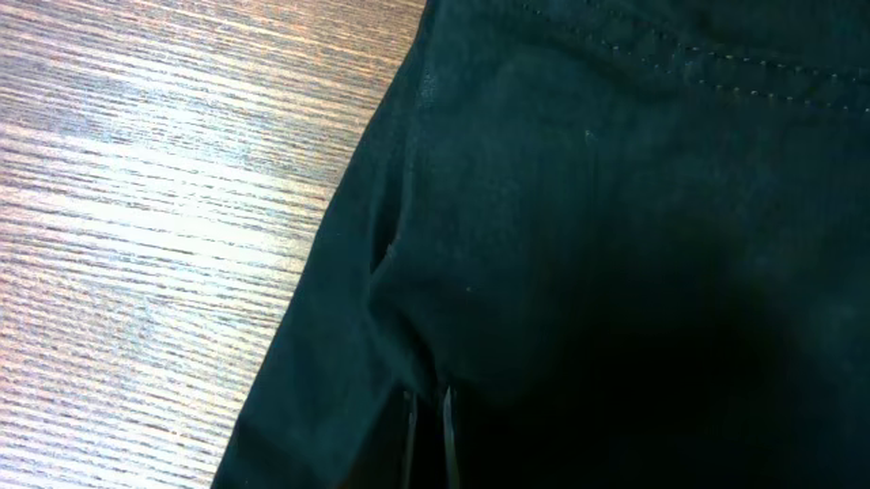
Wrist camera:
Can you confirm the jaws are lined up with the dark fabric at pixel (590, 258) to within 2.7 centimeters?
No

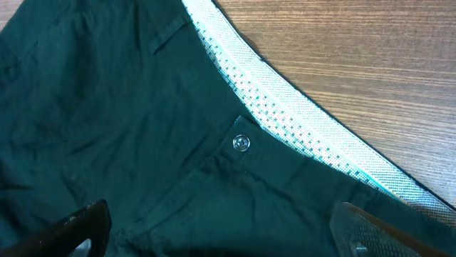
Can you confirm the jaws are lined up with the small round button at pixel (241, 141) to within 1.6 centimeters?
No

